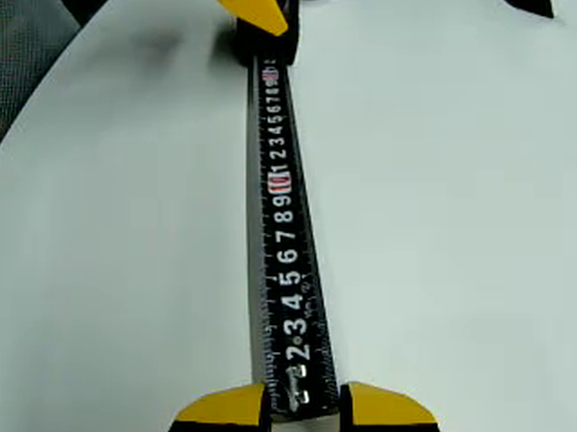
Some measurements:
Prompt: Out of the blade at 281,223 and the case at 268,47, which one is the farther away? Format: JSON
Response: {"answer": "case"}

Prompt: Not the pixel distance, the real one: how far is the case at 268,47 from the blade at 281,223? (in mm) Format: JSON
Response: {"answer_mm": 151}

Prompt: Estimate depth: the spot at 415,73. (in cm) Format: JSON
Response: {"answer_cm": 26.6}

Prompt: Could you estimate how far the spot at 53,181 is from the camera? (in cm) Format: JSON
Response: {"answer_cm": 19.7}

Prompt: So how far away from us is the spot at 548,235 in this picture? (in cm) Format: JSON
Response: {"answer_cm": 17.4}

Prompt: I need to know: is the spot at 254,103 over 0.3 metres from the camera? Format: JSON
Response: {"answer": false}

